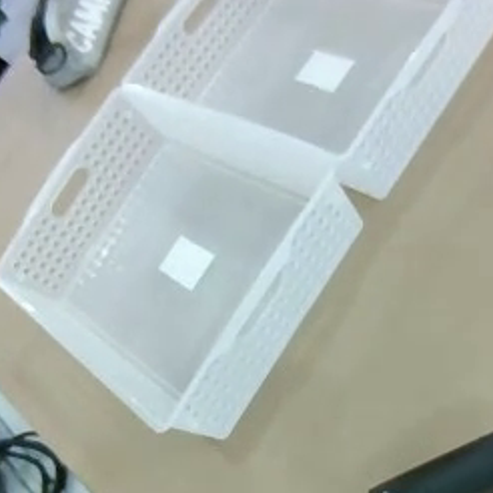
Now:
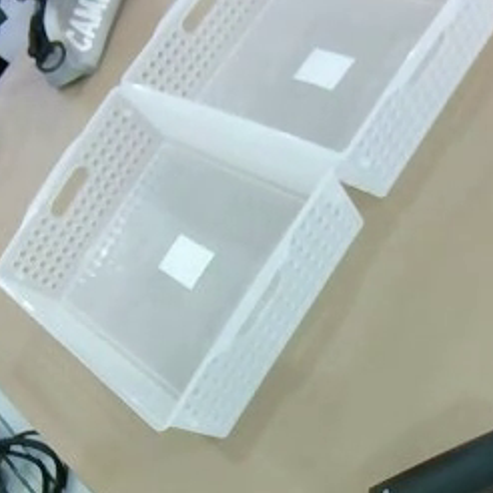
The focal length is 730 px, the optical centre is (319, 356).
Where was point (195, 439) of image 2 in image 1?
[195, 441]
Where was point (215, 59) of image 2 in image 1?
[216, 60]
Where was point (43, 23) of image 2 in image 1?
[43, 24]
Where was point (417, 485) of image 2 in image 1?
[418, 487]
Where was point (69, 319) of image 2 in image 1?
[69, 320]
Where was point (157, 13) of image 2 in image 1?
[157, 14]
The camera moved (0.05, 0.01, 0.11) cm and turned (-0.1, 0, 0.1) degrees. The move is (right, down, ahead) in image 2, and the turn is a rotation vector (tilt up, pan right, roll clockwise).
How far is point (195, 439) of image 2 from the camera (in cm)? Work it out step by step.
Same point in image 1: (195, 441)
Lens distortion: small
Corrected for the turn = (195, 441) rotated by (0.1, 0, -0.1) degrees = (195, 440)
Disparity in y = 440 - 439 = 1 px, too small to triangulate
Estimated depth ~ 54.2 cm
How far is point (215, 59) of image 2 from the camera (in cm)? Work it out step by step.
Same point in image 1: (216, 60)
Lens distortion: too large to triangulate
Estimated depth ~ 67.1 cm
